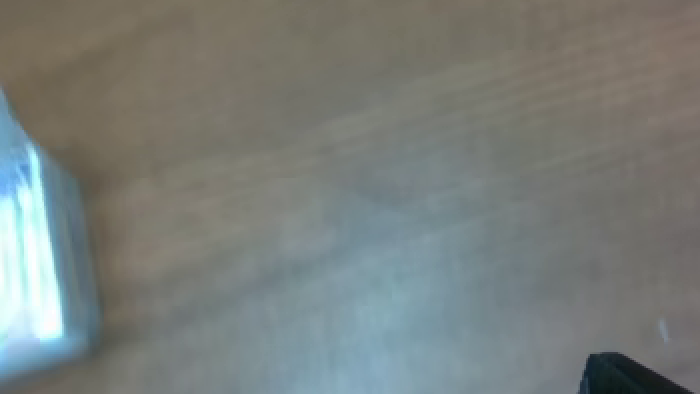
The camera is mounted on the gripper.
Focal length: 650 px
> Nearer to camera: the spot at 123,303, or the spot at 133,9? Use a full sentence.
From the camera's viewpoint, the closer of the spot at 123,303 and the spot at 133,9 is the spot at 123,303.
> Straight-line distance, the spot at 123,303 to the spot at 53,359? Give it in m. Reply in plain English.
Straight-line distance, the spot at 123,303 to the spot at 53,359: 0.046 m.
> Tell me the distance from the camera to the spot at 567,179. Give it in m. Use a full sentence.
The z-distance from the camera to the spot at 567,179 is 0.344 m.
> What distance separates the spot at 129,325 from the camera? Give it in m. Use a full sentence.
Along the camera's viewing axis, the spot at 129,325 is 0.347 m out.
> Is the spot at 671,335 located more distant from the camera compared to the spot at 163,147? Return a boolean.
False
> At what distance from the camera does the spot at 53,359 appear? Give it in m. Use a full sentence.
The estimated depth of the spot at 53,359 from the camera is 0.336 m.
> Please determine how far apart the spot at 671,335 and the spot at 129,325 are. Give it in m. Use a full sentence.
As the crow flies, the spot at 671,335 to the spot at 129,325 is 0.263 m.
